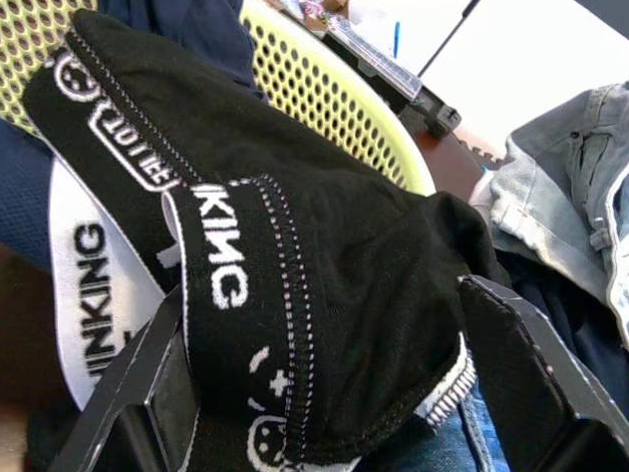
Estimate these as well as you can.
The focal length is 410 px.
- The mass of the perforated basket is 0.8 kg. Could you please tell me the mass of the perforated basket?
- The perforated basket has a mass of 0.8 kg.
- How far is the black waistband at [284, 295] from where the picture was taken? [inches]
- 3.4in.
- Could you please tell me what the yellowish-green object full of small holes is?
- It is a plastic basket, most likely a laundry basket.
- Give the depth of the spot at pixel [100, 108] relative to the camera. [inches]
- 5.5in.
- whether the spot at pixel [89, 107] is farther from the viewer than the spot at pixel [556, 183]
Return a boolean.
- False
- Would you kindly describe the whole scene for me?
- A gripper is holding a piece of black fabric clothing with white lettering and cartoon designs on its band. Behind it are a perforated plastic basket and more clothing, including dark blue fabric and light denim. A white surface is visible in the background at the upper right.
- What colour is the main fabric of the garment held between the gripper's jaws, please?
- The main fabric of the garment is black.
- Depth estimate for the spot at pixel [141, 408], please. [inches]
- 2.6in.
